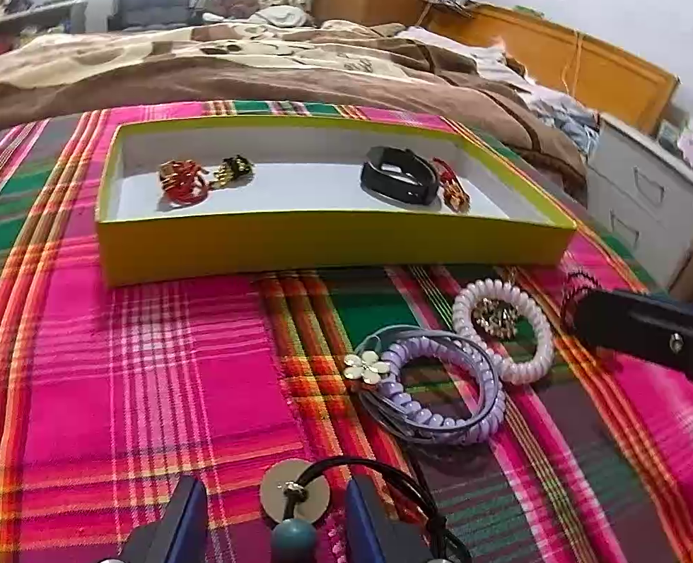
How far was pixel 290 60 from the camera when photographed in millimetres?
1009

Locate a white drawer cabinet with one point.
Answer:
[653,199]

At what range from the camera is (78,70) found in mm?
715

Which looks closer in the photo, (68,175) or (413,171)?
(68,175)

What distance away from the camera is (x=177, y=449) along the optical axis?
12.3cm

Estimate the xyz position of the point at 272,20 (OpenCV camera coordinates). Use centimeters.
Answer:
(-36.7, -162.9, 230.0)

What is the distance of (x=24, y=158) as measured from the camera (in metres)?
0.284

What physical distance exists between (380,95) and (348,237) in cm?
76.0

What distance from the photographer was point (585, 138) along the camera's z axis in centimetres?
112.4

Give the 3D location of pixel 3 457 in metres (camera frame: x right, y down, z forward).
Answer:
(-0.112, 0.053, 0.101)

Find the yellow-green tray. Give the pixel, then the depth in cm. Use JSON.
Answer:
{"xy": [334, 245], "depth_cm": 20.6}

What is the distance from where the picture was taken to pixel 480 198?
1.113 ft

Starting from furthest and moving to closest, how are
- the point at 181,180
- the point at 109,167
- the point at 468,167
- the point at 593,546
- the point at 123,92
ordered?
1. the point at 123,92
2. the point at 468,167
3. the point at 181,180
4. the point at 109,167
5. the point at 593,546

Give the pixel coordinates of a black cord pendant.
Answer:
[295, 499]

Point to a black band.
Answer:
[398,176]

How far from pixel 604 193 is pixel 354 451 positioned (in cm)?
116.4

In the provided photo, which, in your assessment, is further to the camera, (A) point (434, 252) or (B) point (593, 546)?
(A) point (434, 252)

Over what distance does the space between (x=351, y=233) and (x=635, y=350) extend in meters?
0.132

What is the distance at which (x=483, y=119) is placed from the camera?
3.043 ft

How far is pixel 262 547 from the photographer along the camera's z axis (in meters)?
0.104

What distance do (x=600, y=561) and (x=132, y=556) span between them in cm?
15.7
